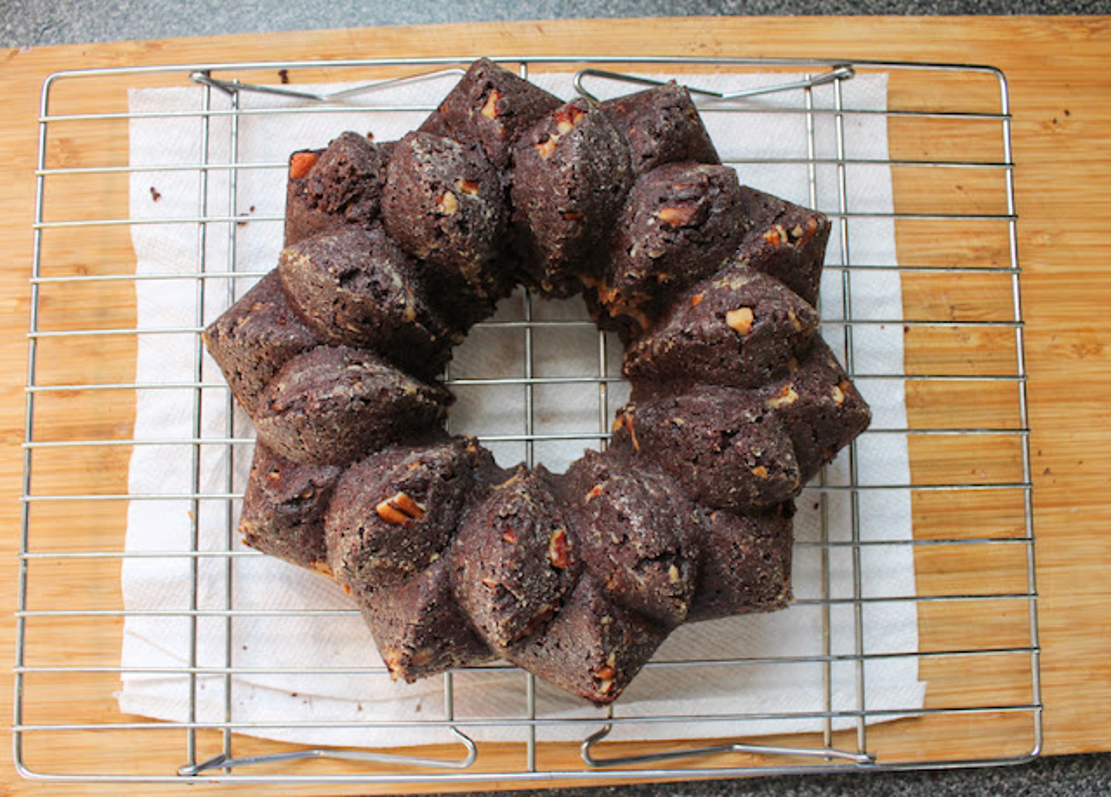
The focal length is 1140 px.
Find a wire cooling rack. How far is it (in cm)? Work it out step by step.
Position in the image: (931, 377)
Edges: (28, 454), (1021, 440)
Size in pixels = sqrt((1021 - 28)^2 + (454 - 440)^2) = 993 px
Real size ≈ 39.3 cm
Depth = focal length * real size / size in pixels = 1140 * 39.3 / 993 = 45.1 cm
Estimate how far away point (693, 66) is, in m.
0.452
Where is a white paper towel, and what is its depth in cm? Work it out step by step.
Position in the image: (481, 415)
Edges: (141, 429), (905, 492)
Size in pixels = sqrt((905 - 141)^2 + (492 - 429)^2) = 767 px
Real size ≈ 29.8 cm
Depth = focal length * real size / size in pixels = 1140 * 29.8 / 767 = 44.3 cm
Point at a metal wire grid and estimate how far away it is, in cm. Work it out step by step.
Position in the image: (528, 440)
Edges: (28, 467), (1028, 454)
Size in pixels = sqrt((1028 - 28)^2 + (467 - 454)^2) = 1000 px
Real size ≈ 38.3 cm
Depth = focal length * real size / size in pixels = 1140 * 38.3 / 1000 = 43.7 cm
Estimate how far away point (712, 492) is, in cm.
37.9
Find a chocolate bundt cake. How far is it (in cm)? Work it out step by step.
Position in the image: (448, 278)
Edges: (209, 351), (865, 408)
Size in pixels = sqrt((865 - 209)^2 + (408 - 351)^2) = 658 px
Real size ≈ 22.0 cm
Depth = focal length * real size / size in pixels = 1140 * 22.0 / 658 = 38.1 cm
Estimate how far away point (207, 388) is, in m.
0.431
